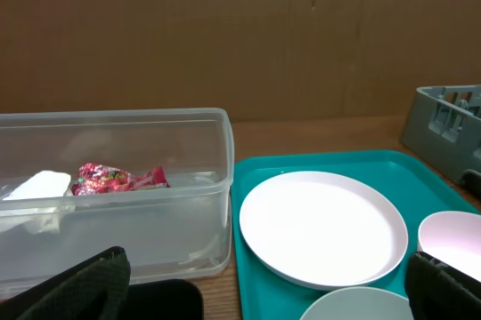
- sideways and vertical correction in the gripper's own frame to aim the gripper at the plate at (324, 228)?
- 65 mm right, 148 mm down
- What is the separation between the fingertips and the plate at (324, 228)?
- about 256 mm
